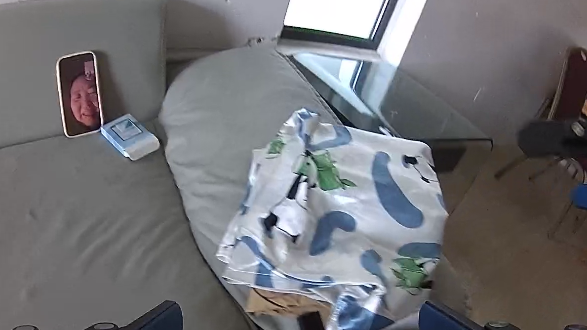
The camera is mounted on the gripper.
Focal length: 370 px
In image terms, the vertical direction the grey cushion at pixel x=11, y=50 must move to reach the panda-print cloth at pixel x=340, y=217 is down.
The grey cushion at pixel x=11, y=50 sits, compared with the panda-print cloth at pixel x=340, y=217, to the left in the photo.
